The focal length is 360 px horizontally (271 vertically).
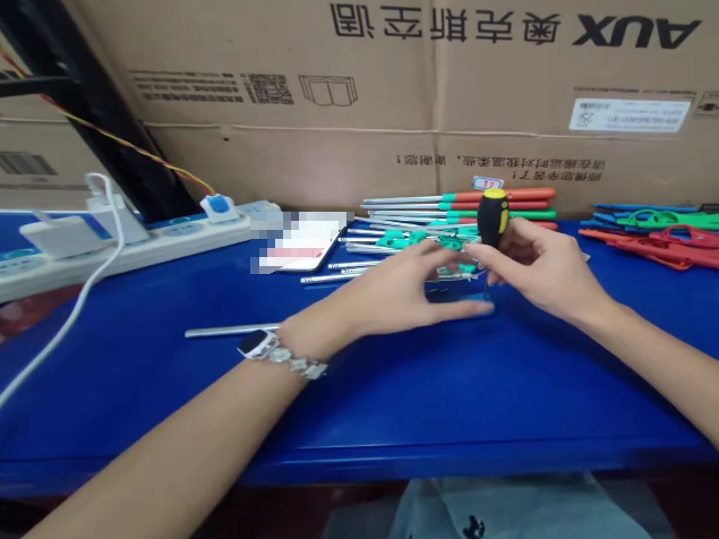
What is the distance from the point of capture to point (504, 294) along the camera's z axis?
346 mm

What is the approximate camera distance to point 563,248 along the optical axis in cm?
25.2

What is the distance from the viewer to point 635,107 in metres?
0.332

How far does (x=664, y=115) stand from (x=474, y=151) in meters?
0.246

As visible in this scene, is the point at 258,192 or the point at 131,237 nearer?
the point at 131,237

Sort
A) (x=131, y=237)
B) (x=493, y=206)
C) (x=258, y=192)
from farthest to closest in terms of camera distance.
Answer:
(x=258, y=192) → (x=131, y=237) → (x=493, y=206)

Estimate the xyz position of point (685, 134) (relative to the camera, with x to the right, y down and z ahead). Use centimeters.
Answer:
(40.3, -22.5, 33.7)

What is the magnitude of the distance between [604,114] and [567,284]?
31.2 centimetres

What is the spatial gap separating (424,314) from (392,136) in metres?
0.317

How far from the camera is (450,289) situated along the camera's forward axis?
0.401m

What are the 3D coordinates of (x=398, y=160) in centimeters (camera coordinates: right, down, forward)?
(5.1, -19.3, 48.3)

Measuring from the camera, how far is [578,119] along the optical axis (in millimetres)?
365

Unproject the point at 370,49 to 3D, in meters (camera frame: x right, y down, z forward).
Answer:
(0.009, -0.309, 0.377)

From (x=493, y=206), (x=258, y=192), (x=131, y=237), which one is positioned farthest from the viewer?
(x=258, y=192)

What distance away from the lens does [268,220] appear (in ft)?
1.736

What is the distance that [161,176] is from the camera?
598mm

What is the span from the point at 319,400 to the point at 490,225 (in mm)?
232

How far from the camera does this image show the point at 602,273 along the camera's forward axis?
1.297ft

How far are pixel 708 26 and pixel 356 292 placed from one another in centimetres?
49.7

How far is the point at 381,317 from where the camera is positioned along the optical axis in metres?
0.293

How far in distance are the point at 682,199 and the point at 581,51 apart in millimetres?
325

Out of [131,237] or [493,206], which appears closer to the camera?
[493,206]
